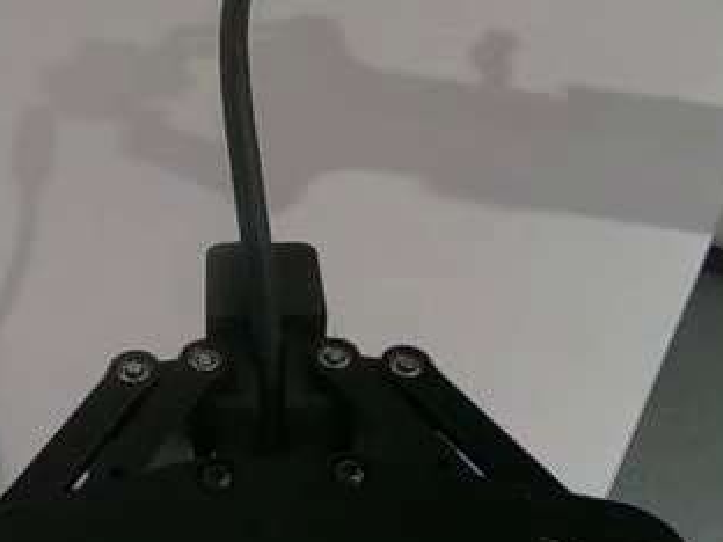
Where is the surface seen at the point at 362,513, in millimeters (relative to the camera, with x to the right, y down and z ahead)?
(0, 28, 110)

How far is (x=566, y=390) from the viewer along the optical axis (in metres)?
0.305

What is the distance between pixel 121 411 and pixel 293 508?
0.041 metres

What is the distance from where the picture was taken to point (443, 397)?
147 millimetres

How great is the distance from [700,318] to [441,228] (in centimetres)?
97.1

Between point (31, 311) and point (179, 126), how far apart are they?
0.316 feet

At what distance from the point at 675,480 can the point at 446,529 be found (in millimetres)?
1063

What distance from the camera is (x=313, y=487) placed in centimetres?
11.2

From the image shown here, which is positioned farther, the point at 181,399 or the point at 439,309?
the point at 439,309

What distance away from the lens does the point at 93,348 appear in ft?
0.967

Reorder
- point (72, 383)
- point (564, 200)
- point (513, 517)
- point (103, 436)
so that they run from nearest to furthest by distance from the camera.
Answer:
point (513, 517) < point (103, 436) < point (72, 383) < point (564, 200)

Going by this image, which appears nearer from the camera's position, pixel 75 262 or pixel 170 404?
pixel 170 404

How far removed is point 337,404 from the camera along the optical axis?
5.79 inches

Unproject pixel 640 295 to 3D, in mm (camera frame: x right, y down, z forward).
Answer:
(94, 8, 327)

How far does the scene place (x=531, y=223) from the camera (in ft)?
1.116

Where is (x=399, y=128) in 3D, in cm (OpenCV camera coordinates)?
(1.4, -5.6, 36.1)

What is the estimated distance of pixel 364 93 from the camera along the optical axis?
0.370m

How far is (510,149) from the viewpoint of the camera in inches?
14.15

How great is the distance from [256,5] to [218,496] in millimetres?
319

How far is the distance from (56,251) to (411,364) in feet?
0.657

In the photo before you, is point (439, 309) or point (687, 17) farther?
point (687, 17)

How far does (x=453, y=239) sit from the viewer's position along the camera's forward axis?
333 mm

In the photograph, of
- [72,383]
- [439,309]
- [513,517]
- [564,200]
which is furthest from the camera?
[564,200]
